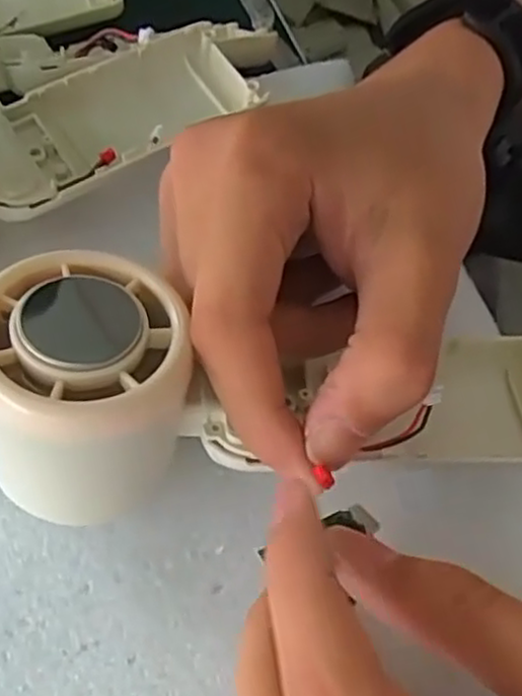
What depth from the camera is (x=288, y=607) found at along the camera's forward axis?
136mm

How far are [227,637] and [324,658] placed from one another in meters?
0.071

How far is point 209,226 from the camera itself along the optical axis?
177 millimetres

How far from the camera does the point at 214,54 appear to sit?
10.65 inches

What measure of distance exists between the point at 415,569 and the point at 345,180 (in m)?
0.091

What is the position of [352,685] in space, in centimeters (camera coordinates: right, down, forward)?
(1.5, 5.8, 12.4)

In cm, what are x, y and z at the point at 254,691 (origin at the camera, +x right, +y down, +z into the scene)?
(-0.2, 7.2, 14.7)

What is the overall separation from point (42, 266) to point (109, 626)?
98 mm

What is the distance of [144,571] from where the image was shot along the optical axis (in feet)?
0.645

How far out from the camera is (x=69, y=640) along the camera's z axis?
18.6 centimetres

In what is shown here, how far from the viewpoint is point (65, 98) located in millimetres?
250

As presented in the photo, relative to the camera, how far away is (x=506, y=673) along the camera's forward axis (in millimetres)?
144

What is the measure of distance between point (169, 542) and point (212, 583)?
1.6 centimetres

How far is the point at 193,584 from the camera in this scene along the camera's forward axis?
197 millimetres

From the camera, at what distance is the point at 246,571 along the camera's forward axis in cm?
20.0

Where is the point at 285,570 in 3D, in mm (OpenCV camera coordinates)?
(4, 44, 142)
